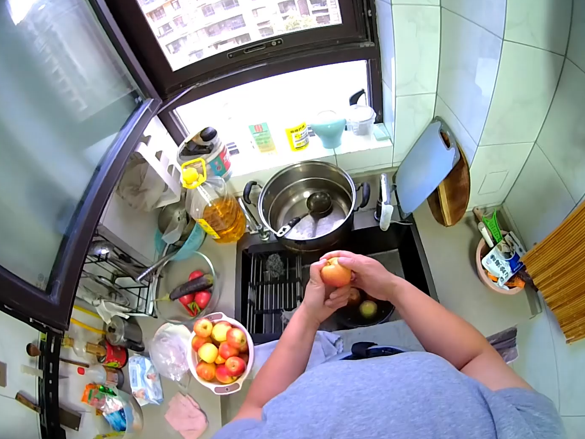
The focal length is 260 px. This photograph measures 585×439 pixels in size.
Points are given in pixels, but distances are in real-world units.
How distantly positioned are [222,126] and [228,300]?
610 millimetres

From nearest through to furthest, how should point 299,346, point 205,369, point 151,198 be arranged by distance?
point 299,346 → point 205,369 → point 151,198

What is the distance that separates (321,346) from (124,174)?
866 millimetres

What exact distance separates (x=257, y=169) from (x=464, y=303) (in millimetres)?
877

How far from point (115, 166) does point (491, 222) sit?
111.8cm

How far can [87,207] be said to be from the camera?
44.0 centimetres

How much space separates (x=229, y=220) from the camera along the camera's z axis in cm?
95.2

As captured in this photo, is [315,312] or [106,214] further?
[106,214]

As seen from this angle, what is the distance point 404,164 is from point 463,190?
30.5 centimetres

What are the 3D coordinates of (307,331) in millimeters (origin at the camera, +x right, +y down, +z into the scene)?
(29, 215, 468)

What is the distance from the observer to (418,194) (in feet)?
2.54

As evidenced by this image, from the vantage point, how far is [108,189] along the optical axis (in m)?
0.50

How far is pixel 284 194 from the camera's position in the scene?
0.92 metres

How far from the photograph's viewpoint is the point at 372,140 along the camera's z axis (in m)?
0.89

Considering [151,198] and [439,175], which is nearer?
[439,175]

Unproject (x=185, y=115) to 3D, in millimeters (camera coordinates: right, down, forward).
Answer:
(-398, -389, 860)

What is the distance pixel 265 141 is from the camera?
87.4 centimetres

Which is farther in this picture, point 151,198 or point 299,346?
point 151,198

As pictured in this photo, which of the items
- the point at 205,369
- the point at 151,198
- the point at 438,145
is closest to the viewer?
the point at 205,369

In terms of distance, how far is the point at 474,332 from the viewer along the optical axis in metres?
0.32

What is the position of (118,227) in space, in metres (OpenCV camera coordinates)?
(-0.636, 0.029, 0.799)

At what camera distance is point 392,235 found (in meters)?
1.02

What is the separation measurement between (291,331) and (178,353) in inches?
18.41
